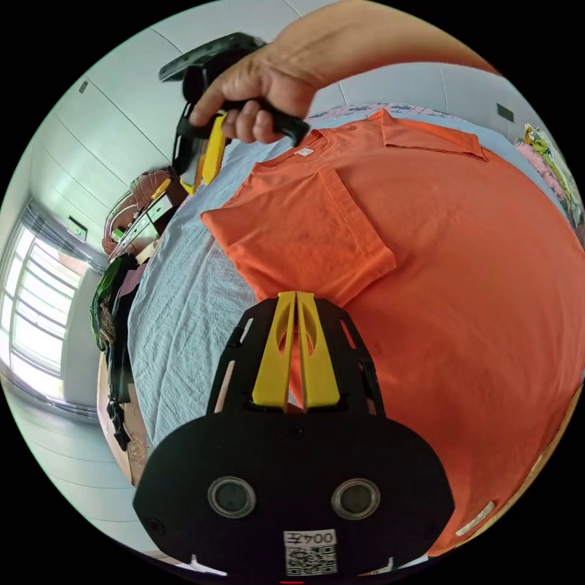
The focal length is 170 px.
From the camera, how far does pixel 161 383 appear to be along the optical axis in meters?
0.226

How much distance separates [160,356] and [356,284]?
34.7cm

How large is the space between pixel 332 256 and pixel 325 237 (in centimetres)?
3.1

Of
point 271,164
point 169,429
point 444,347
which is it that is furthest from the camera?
point 271,164

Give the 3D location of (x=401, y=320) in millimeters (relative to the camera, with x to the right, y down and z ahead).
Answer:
(89, 21, 129)

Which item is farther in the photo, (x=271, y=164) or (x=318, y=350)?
(x=271, y=164)

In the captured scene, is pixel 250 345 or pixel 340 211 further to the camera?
pixel 340 211

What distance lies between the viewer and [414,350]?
11.8cm

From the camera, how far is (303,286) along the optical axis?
18.7 cm

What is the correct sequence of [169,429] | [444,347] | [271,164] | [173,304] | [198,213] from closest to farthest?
[444,347]
[169,429]
[173,304]
[271,164]
[198,213]

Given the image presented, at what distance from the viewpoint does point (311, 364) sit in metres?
0.074

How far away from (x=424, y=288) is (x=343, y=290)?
7.8cm

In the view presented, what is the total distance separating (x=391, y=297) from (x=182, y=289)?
345 millimetres

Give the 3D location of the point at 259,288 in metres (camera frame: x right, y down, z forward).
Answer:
(-0.043, -0.010, 0.203)

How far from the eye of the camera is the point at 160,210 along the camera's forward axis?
959mm

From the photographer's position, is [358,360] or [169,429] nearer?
[358,360]

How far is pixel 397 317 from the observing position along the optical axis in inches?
5.16

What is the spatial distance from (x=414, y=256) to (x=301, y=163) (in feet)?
1.030

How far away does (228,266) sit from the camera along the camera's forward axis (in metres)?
0.263

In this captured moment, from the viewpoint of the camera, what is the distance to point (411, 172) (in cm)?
19.3

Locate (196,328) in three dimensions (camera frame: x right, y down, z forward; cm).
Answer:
(-15.4, 5.0, 24.0)

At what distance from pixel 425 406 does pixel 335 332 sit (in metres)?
0.110

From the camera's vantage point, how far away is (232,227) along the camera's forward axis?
0.842 feet
